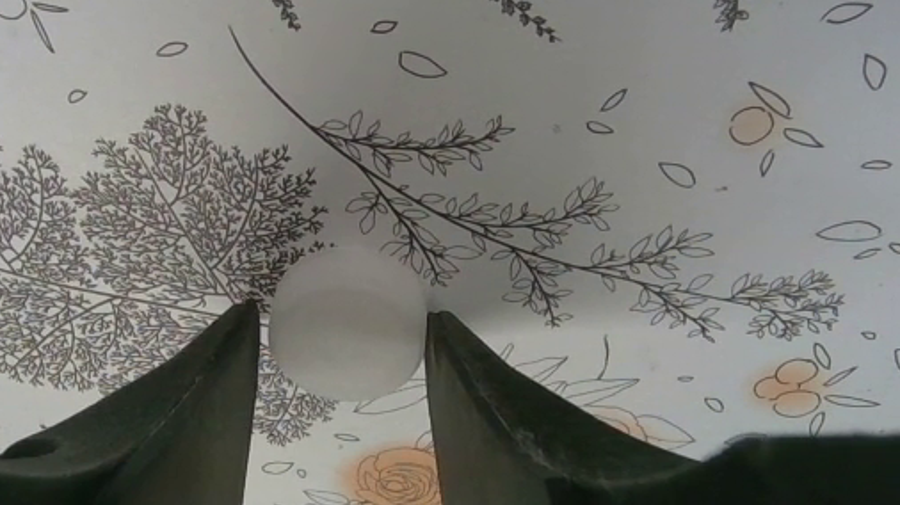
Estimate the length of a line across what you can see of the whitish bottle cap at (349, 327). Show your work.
True span: about 3.2 cm
Endpoints: (349, 246), (349, 400)
Apparent span = 400 - 246 = 154 px
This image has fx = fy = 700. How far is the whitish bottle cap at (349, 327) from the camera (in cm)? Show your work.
Depth = focal length * true span / apparent span = 700 * 3.2 / 154 = 14.5 cm
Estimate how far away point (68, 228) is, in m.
0.146
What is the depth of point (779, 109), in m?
0.120
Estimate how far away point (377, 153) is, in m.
0.131
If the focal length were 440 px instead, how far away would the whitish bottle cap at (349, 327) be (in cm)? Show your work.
Depth = focal length * true span / apparent span = 440 * 3.2 / 154 = 9.1 cm
